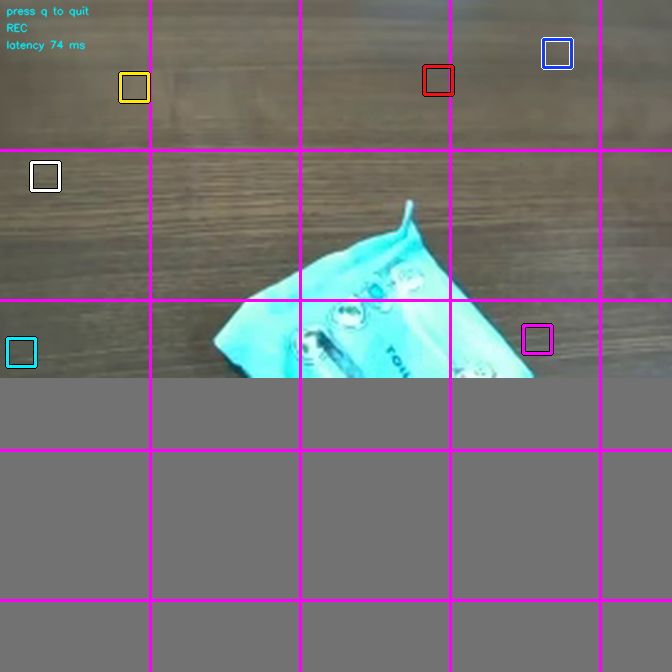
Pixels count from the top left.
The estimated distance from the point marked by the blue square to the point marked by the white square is 29.0 centimetres.
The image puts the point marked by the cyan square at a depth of 25.5 centimetres.
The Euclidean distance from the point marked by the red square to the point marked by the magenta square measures 15.7 centimetres.
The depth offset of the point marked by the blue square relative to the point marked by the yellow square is 10.0 centimetres.
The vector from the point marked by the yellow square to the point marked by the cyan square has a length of 14.5 centimetres.
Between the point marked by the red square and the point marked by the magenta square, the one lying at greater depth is the point marked by the red square.
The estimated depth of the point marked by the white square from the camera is 31.0 centimetres.
